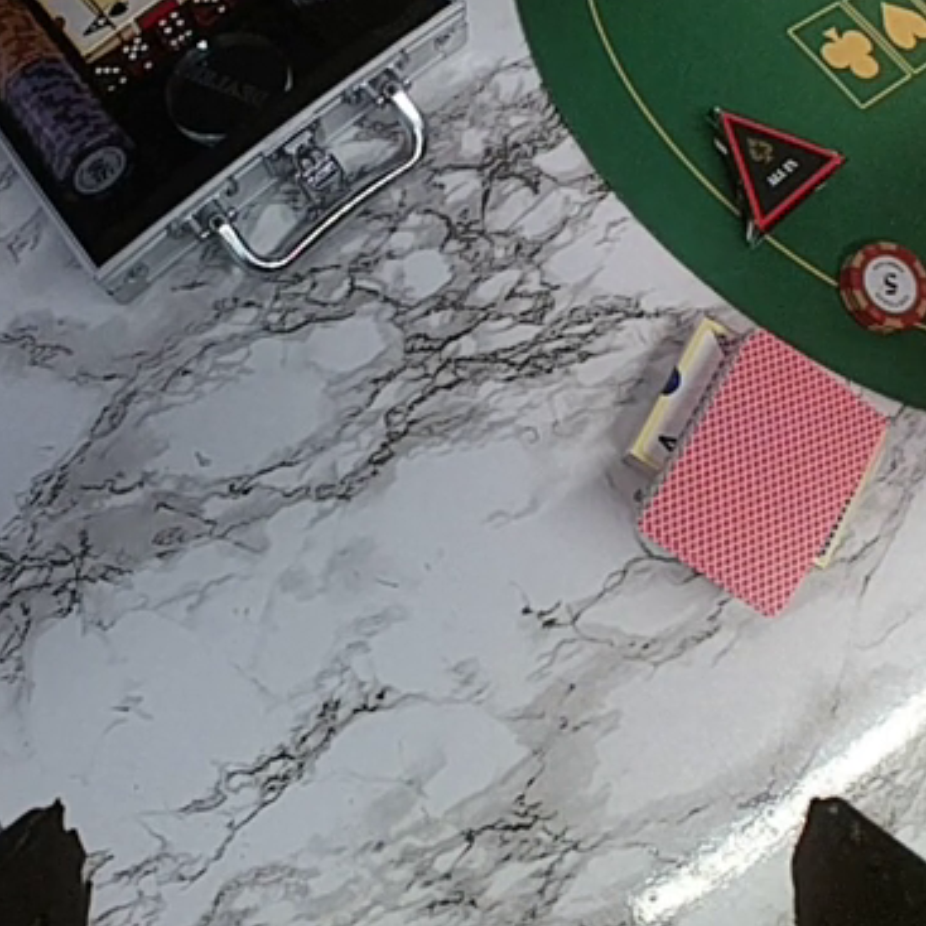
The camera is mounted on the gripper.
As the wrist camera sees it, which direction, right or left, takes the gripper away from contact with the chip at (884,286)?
left
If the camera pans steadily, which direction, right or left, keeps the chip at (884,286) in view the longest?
right
